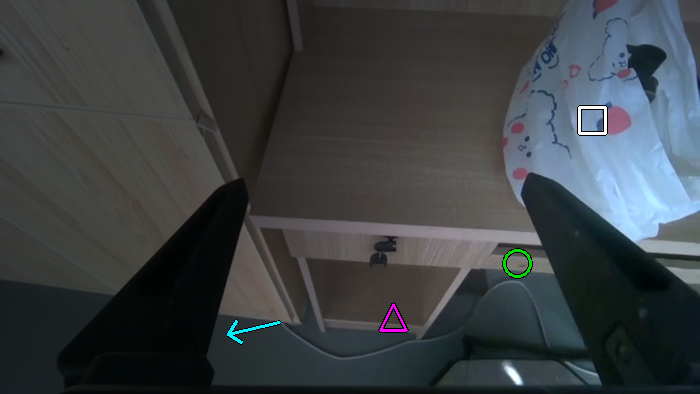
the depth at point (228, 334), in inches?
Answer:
41
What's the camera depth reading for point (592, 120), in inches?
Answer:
14
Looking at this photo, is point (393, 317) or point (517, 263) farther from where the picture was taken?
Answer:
point (393, 317)
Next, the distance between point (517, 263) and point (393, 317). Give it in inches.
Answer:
19
